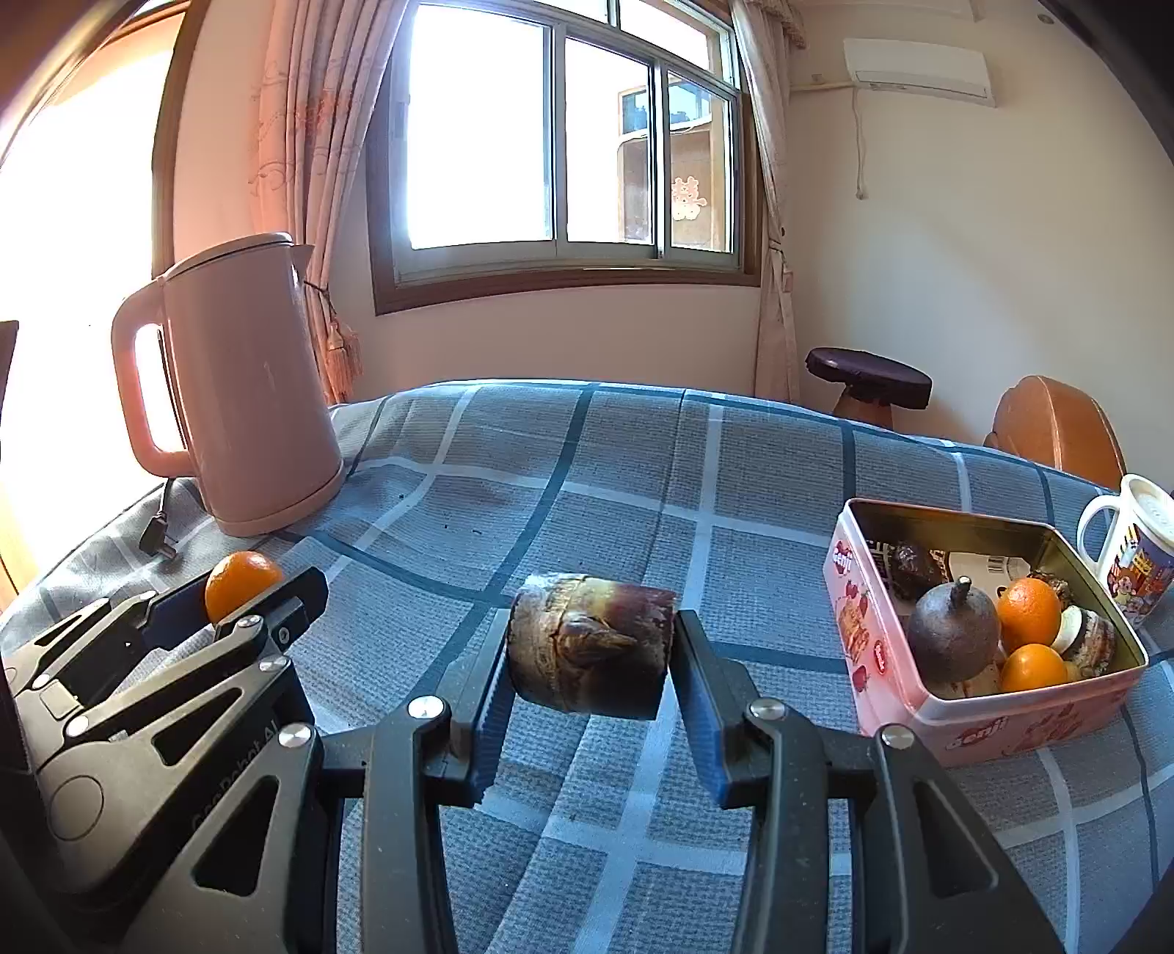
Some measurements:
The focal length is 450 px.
[INFO] the brown chunk real width: 3.8 cm
[INFO] front-most of the tin, the brown chunk: The brown chunk
[INFO] Euclidean the brown chunk at pixel (591, 643)–the tin at pixel (881, 661): 13.8 cm
